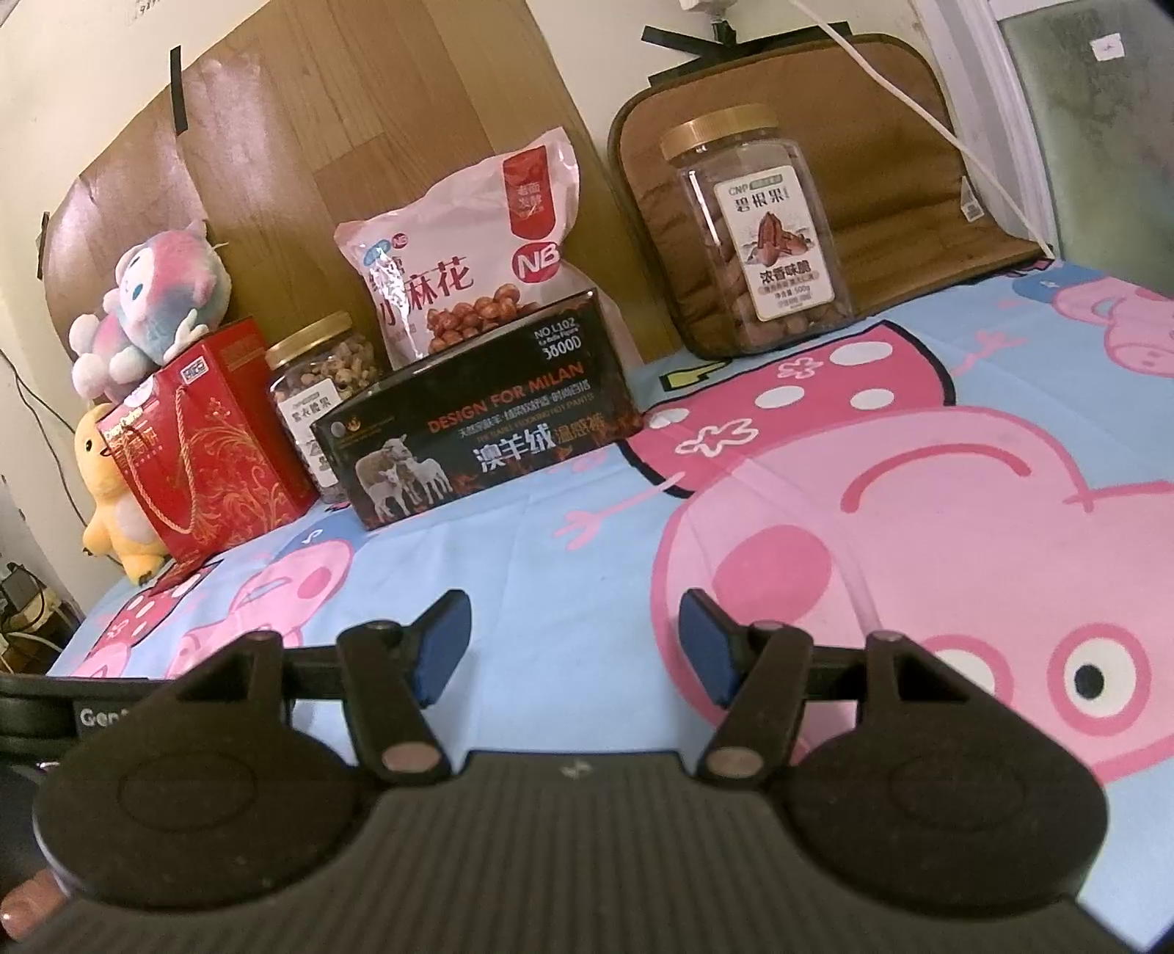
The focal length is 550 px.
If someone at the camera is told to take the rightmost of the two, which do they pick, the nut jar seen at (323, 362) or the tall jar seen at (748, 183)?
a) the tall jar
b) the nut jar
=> a) the tall jar
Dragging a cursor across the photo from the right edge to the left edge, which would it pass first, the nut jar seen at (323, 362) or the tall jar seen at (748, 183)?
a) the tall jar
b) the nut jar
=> a) the tall jar
